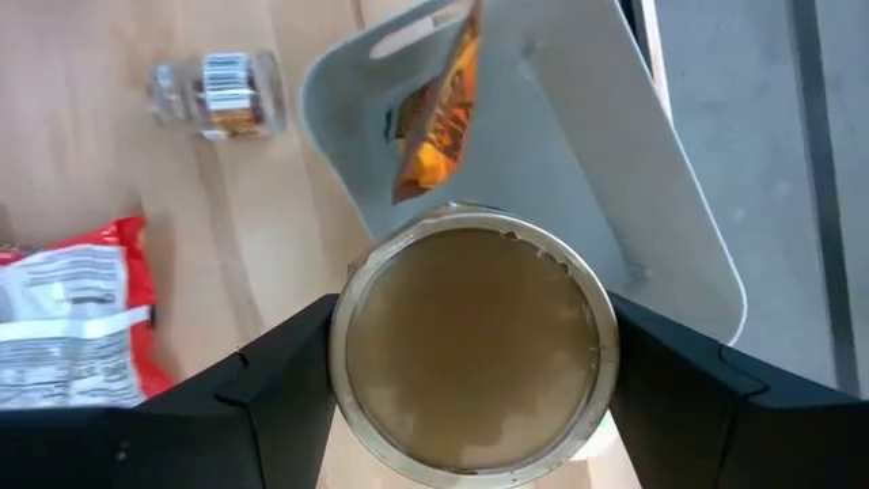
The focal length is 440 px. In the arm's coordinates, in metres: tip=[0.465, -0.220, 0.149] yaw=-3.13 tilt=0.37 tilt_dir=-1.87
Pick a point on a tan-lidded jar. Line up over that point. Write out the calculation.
Tan-lidded jar: at (475, 340)
Where the gripper would land: (475, 317)
Offset right in the picture: about -0.004 m
Offset up in the picture: about -0.001 m
Picture right, in the arm's axes = (cos(yaw), sin(yaw)) = (cos(-3.13), sin(-3.13)) = (-1.000, -0.012)
Picture up, in the arm's axes = (-sin(yaw), cos(yaw)) = (0.012, -1.000)
Move = offset right * picture right + offset up * picture up = -0.004 * (-1.000, -0.012) + (-0.001) * (0.012, -1.000) = (0.004, 0.001) m
New position = tip + move = (0.465, -0.220) + (0.004, 0.001) = (0.469, -0.219) m
Length of the move = sqrt(0.004^2 + 0.001^2) = 0.004 m
Lined up before the move (within 0.02 m)? 0.004 < 0.02, so yes
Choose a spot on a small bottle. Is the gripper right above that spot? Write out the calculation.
Small bottle: at (215, 93)
Where the gripper would land: (475, 317)
Offset right in the picture: about -0.099 m
Offset up in the picture: about 0.085 m
Picture right, in the arm's axes = (cos(yaw), sin(yaw)) = (cos(-3.13), sin(-3.13)) = (-1.000, -0.012)
Picture up, in the arm's axes = (-sin(yaw), cos(yaw)) = (0.012, -1.000)
Move = offset right * picture right + offset up * picture up = -0.099 * (-1.000, -0.012) + 0.085 * (0.012, -1.000) = (0.100, -0.084) m
New position = tip + move = (0.465, -0.220) + (0.100, -0.084) = (0.565, -0.304) m
Length of the move = sqrt(0.100^2 + (-0.084)^2) = 0.131 m
Lined up (within 0.02 m)? 0.131 >= 0.02, so no
